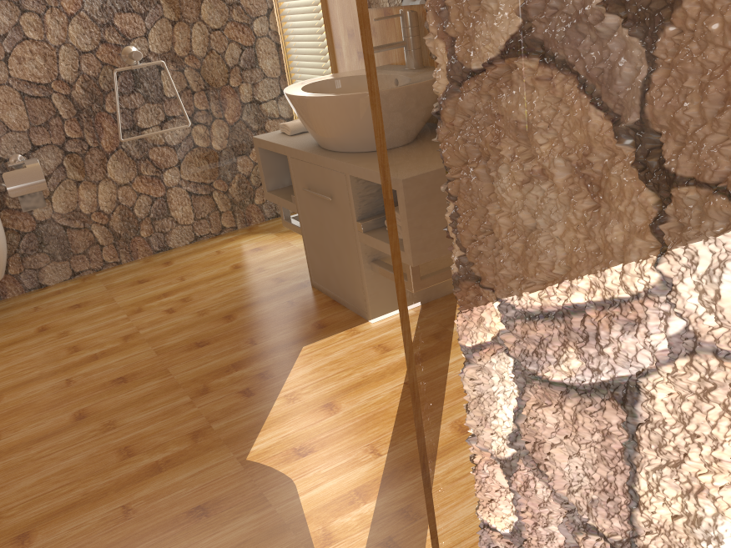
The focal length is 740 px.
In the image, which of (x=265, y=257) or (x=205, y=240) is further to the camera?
(x=205, y=240)

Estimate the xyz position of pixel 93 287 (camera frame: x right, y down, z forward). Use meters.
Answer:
(-1.22, 0.06, 3.32)

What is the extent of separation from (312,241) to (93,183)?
3.99 feet

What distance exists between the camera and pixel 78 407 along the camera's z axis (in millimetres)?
2311

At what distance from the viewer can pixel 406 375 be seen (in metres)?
2.20

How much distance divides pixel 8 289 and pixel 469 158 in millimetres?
3271

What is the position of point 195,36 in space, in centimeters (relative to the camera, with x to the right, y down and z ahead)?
(-78, -110, 343)

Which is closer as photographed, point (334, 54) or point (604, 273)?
point (604, 273)

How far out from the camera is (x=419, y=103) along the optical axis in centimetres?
53

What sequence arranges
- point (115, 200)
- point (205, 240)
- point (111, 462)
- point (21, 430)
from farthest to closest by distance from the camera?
point (205, 240) > point (115, 200) > point (21, 430) > point (111, 462)

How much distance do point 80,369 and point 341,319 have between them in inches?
36.2

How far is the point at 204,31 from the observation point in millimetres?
3448

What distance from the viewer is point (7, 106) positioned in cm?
312

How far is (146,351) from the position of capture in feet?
8.59

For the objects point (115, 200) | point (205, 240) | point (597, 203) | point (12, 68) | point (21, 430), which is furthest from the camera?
point (205, 240)

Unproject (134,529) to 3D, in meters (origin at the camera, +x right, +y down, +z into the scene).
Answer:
(-0.54, 0.60, 1.72)

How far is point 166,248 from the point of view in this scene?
3.62 meters

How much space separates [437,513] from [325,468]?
1157 millimetres

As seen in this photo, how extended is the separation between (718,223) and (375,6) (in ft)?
1.00

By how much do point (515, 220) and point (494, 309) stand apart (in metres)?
0.08

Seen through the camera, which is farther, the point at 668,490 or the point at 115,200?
the point at 115,200

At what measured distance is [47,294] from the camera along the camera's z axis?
332 cm

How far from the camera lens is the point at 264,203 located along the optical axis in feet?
12.5
